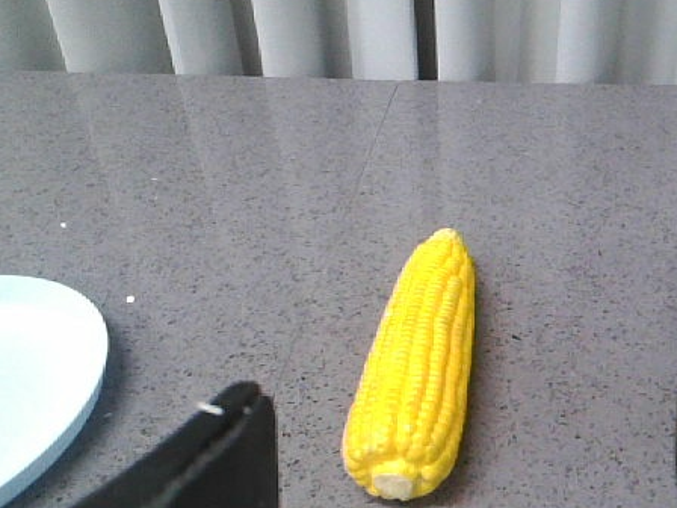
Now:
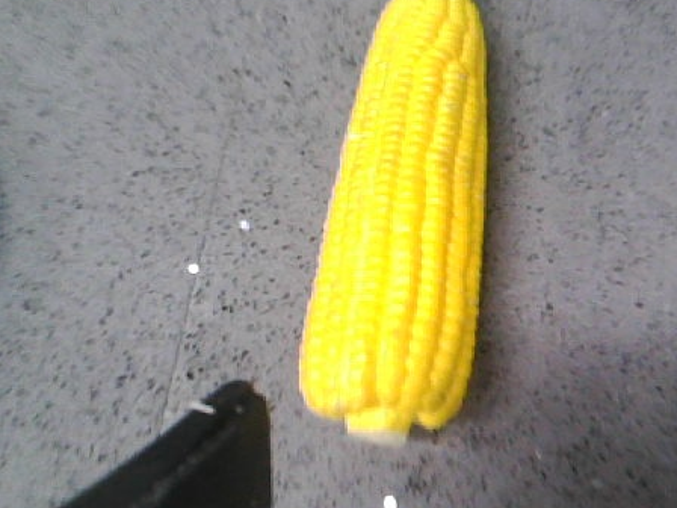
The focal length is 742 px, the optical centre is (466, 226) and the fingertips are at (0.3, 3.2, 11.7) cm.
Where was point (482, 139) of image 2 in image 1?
[471, 322]
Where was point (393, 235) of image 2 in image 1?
[412, 356]
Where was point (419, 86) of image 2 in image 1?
[432, 285]
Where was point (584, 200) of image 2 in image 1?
[539, 375]
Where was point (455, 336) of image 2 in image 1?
[449, 417]
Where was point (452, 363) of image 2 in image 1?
[446, 432]
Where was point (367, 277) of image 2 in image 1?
[394, 376]
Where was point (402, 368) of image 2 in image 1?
[414, 424]
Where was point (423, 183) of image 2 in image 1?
[432, 332]
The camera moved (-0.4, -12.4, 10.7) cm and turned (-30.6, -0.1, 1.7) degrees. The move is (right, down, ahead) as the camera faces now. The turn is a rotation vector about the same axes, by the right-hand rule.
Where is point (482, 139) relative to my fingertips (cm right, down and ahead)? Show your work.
Same point in image 1: (471, 322)
Lens distortion: small
With the camera's turn undone = (471, 322) rotated by (30.6, 0.1, -1.7) degrees = (470, -93)
Parallax in y = -93 - 139 = -232 px
Pixels from centre = -93 - 226 = -319 px
Depth = (focal length * move down - pixels from centre * move ahead) / parallax = (742 * (-12.4) - (-319) * 10.7) / (-232) = (-9200.8 - (-3413.3)) / (-232) = -5787.5 / (-232) = 24.9 cm
Right of the camera = (x - centre x) * depth / focal length = (482 - 466) * 24.9 / 742 = 0.5 cm
Down from the camera = (y - centre y) * depth / focal length = (139 - 226) * 24.9 / 742 = -2.9 cm
Offset = (right, down, depth) - fingertips = (0.5, -2.9, 24.9) - (0.3, 3.2, 11.7) = (0.2, -6.1, 13.2) cm
Between the fingers? no
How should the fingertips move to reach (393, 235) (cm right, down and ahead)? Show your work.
Same point in image 1: (412, 356)
Lens distortion: small
With the camera's turn undone = (412, 356) rotated by (30.6, 0.1, -1.7) degrees = (408, -52)
Parallax in y = -52 - 235 = -287 px
Pixels from centre = -52 - 226 = -278 px
Depth = (focal length * move down - pixels from centre * move ahead) / parallax = (742 * (-12.4) - (-278) * 10.7) / (-287) = (-9200.8 - (-2974.6)) / (-287) = -6226.2 / (-287) = 21.7 cm
Right of the camera = (x - centre x) * depth / focal length = (393 - 466) * 21.7 / 742 = -2.1 cm
Down from the camera = (y - centre y) * depth / focal length = (235 - 226) * 21.7 / 742 = 0.3 cm
Offset = (right, down, depth) - fingertips = (-2.1, 0.3, 21.7) - (0.3, 3.2, 11.7) = (-2.4, -2.9, 10.0) cm
Between the fingers? no
